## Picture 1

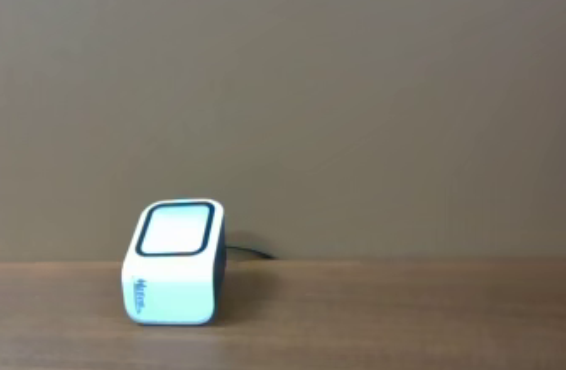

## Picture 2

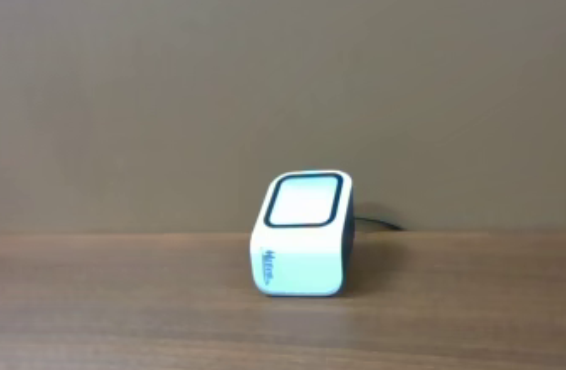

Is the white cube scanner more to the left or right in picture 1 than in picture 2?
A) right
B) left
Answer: B
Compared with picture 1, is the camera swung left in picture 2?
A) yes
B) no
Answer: A
